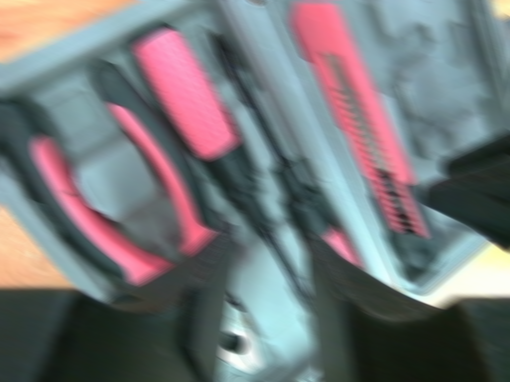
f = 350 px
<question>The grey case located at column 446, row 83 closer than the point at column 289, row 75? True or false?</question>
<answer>false</answer>
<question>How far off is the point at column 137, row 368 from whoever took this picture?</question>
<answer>approximately 5.2 centimetres</answer>
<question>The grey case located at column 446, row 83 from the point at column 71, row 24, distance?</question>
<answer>approximately 19.7 centimetres</answer>
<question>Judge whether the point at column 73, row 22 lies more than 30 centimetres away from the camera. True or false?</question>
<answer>false</answer>
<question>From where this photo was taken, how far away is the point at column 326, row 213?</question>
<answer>approximately 18.1 centimetres</answer>
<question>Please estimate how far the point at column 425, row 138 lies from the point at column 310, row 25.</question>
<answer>approximately 9.2 centimetres</answer>
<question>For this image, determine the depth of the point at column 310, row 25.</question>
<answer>approximately 16.4 centimetres</answer>
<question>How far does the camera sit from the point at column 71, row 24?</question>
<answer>approximately 14.9 centimetres</answer>
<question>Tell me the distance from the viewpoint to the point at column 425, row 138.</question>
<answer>approximately 19.6 centimetres</answer>
